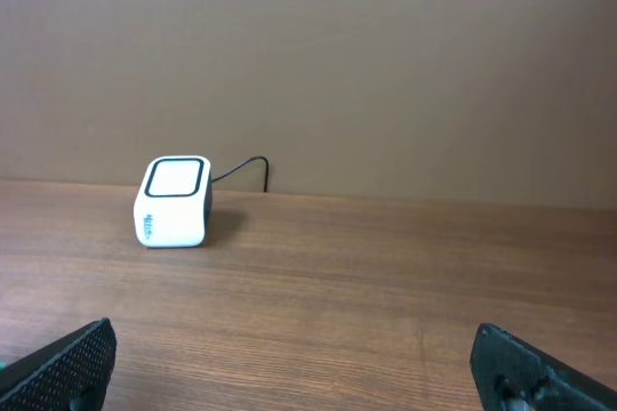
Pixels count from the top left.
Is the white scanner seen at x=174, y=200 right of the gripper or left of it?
left
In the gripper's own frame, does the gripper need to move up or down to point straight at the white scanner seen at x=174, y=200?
Down.
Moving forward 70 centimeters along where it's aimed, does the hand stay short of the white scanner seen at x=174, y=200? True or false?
False.
